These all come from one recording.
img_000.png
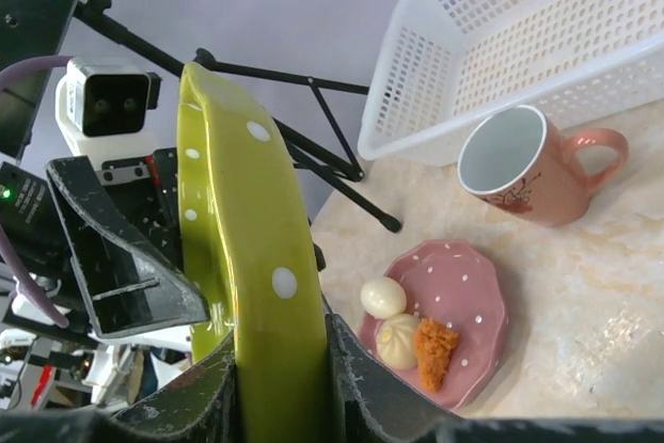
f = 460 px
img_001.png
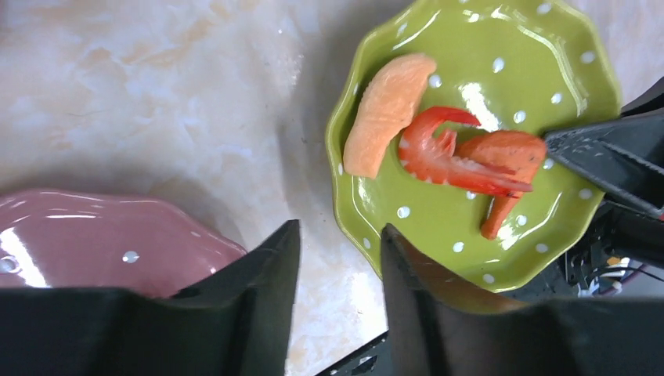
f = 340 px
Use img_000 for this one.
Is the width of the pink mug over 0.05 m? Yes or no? yes
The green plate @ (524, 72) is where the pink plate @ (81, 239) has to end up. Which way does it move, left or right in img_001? right
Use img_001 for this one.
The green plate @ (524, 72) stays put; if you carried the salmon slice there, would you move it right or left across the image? right
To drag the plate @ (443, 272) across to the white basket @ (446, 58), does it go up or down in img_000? up
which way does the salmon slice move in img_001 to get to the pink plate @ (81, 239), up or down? down
